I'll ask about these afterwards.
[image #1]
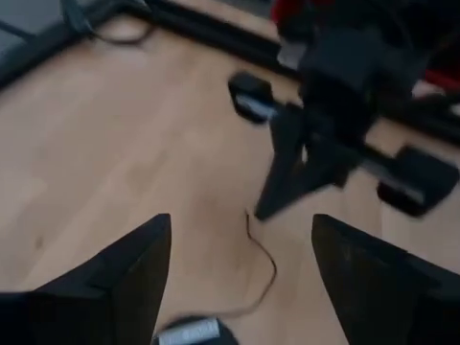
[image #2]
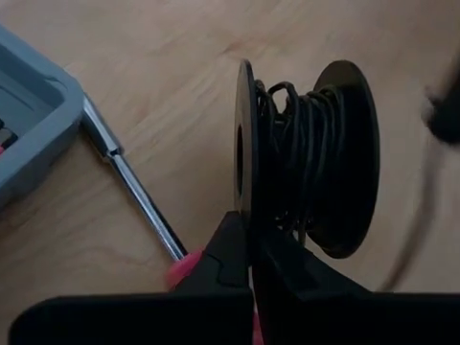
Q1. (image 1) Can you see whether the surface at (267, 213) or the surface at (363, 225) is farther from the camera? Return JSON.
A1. {"result": "surface at (363, 225)"}

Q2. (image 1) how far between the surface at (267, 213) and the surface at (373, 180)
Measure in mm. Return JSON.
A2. {"result_mm": 247}

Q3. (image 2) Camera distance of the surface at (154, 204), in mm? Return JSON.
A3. {"result_mm": 129}

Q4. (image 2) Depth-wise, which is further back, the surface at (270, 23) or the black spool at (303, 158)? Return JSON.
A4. {"result": "surface at (270, 23)"}

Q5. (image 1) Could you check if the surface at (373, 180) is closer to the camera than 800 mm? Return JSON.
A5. {"result": true}

